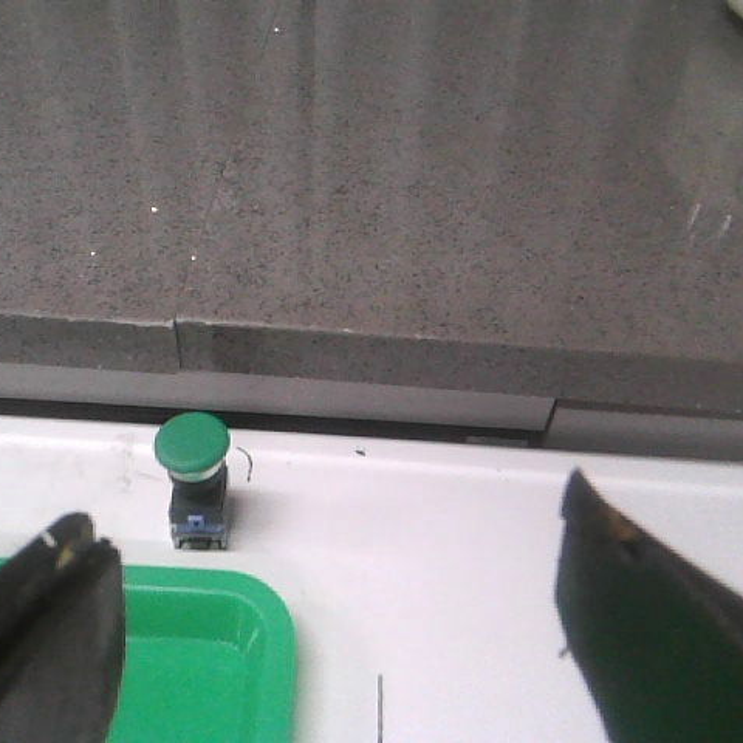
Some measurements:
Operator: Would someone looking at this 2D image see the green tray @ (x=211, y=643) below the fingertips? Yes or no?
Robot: Yes.
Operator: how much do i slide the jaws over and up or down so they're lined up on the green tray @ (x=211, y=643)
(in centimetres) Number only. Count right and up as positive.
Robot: -5.8, -19.9
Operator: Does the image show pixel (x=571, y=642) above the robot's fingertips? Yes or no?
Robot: No.
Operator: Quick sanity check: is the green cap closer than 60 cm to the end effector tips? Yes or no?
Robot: Yes.
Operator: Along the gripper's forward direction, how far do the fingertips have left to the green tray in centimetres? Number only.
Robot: 21.0
